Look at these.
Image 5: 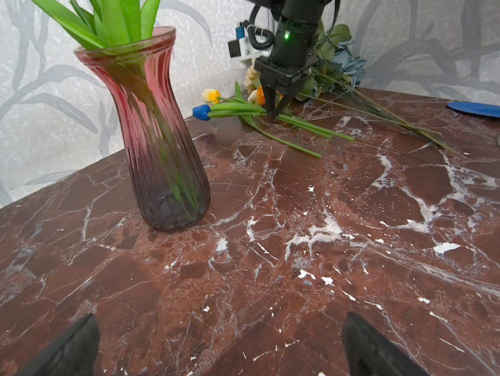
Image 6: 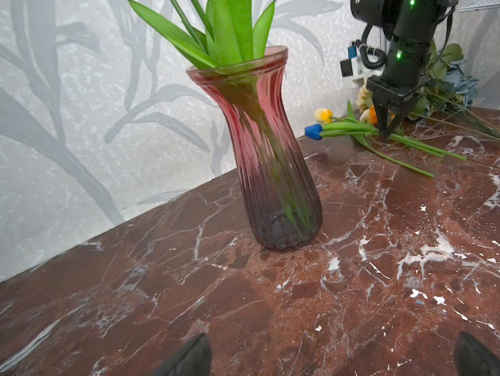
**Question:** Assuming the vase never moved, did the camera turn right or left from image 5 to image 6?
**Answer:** left

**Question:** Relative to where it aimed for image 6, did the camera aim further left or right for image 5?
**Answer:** right

